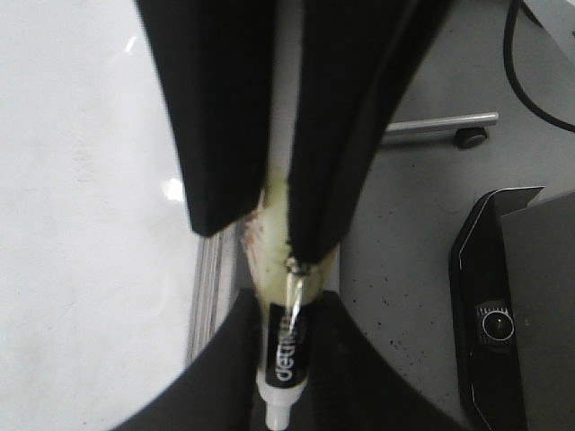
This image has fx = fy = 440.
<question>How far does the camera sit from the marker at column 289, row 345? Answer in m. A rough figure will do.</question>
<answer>about 0.10 metres</answer>
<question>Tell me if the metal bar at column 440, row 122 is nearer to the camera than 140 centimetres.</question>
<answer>yes</answer>
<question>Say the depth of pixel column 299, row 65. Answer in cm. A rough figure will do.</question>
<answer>about 7 centimetres</answer>
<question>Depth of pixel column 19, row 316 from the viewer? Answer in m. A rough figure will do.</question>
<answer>about 0.17 metres</answer>
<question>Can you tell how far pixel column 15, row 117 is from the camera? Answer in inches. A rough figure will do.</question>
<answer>about 7 inches</answer>
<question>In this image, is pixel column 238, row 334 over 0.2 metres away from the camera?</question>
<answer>no</answer>
